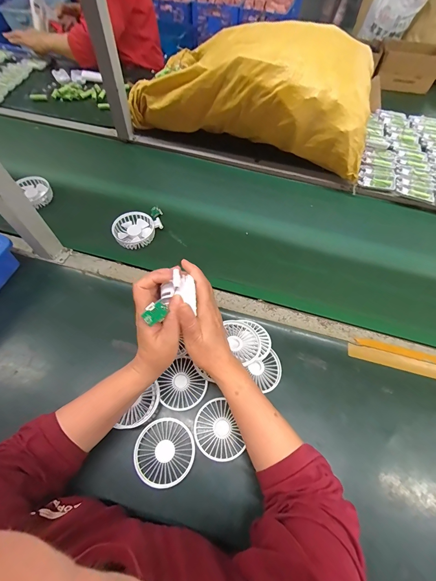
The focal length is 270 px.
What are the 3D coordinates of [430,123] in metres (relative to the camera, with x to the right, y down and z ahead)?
(0.695, -0.546, 0.881)

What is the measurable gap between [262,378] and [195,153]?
67.9 centimetres

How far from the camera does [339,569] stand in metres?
0.246

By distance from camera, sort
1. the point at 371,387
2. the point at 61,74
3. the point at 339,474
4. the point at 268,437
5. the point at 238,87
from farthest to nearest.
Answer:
the point at 61,74, the point at 238,87, the point at 371,387, the point at 339,474, the point at 268,437

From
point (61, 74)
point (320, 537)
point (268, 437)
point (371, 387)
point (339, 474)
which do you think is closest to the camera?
point (320, 537)

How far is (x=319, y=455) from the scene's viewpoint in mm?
352

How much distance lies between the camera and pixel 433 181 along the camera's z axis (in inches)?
28.25

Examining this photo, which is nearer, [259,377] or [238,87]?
[259,377]

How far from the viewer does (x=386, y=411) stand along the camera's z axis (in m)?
0.447

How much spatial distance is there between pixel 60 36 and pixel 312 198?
3.935 ft

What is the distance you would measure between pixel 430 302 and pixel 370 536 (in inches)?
17.87

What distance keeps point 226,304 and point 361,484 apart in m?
0.351

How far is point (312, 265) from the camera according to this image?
2.256 feet

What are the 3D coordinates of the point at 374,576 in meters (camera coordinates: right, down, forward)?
(0.201, 0.366, 0.344)

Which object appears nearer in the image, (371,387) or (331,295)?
(371,387)

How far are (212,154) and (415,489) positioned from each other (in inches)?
34.51

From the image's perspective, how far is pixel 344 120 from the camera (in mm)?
637

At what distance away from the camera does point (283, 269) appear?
0.708 meters

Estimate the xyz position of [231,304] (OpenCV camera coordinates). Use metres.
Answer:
(0.026, 0.027, 0.528)

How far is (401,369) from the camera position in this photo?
0.477m

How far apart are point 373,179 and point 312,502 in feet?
2.429

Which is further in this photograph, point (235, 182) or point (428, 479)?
point (235, 182)

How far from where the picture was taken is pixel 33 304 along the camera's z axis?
0.535 metres
